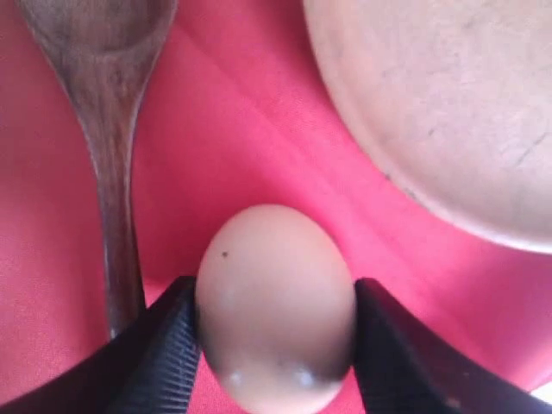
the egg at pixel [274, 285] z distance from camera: 9.6 centimeters
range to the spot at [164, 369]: 8.5 centimeters
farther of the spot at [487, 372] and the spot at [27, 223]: the spot at [27, 223]
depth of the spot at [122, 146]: 10.6 centimeters
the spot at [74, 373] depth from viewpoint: 7.1 centimeters
